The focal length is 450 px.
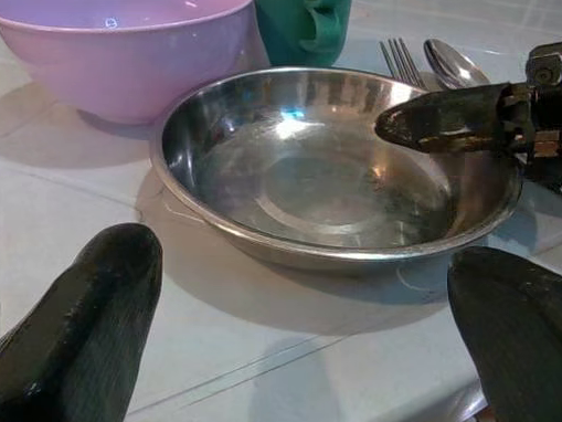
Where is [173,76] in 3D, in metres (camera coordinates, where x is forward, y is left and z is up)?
(0.227, 0.054, 0.067)

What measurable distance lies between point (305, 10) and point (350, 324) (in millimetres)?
192

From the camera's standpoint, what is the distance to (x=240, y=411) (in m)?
0.133

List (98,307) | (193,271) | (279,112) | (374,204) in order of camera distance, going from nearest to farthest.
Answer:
1. (98,307)
2. (193,271)
3. (374,204)
4. (279,112)

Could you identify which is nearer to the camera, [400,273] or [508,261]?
[508,261]

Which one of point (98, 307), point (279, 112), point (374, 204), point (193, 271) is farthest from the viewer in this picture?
point (279, 112)

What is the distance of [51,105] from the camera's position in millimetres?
286

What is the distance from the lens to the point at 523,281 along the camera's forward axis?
76 millimetres

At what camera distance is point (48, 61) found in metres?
0.217

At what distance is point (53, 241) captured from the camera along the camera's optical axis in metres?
0.187

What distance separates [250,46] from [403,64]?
116 millimetres

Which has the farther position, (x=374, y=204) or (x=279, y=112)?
(x=279, y=112)

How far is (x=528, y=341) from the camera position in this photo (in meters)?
0.071

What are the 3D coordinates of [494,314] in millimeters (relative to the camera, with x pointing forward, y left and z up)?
(81, -38, -19)

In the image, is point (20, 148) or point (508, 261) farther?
point (20, 148)

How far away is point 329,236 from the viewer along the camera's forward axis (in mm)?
200

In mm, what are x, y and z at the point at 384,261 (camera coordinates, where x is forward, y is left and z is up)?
(150, -34, -17)

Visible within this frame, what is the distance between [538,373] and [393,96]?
0.204 m

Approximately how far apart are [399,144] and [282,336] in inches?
4.96

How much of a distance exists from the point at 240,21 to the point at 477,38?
0.957 ft

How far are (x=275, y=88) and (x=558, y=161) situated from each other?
0.475ft

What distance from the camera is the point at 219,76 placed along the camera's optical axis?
248 mm

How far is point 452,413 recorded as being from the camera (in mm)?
151
